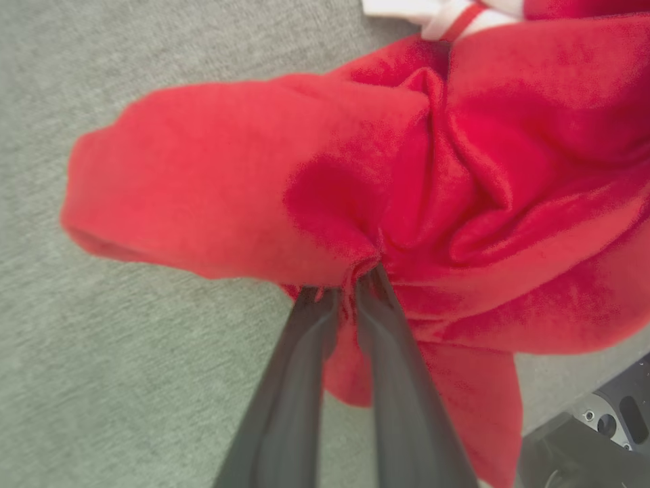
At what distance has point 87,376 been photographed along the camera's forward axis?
11.1 centimetres

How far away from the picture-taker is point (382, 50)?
0.102m

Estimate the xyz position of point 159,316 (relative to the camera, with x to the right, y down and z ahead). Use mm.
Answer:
(-52, 23, 110)

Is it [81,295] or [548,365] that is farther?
[548,365]

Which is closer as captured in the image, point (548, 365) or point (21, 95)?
point (21, 95)

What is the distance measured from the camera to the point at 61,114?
4.13 inches

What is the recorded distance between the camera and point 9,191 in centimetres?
10.6

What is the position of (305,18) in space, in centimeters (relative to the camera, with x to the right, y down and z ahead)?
(-0.6, -7.3, 10.4)

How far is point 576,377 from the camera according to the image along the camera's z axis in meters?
0.132

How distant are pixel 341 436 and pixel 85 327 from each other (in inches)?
3.61

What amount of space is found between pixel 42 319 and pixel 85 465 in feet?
0.164

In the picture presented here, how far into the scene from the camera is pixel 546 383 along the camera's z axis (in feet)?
0.428

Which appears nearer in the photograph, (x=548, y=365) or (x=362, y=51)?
(x=362, y=51)

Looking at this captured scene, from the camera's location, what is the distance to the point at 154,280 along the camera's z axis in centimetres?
10.9

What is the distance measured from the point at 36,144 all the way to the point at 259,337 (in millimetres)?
90

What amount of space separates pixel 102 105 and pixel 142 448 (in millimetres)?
110

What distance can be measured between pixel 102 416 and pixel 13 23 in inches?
5.02

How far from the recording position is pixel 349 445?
0.395 feet

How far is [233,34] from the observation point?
10.4cm

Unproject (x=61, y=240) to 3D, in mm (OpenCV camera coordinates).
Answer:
(-80, -1, 107)

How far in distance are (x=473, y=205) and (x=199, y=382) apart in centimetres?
10.6
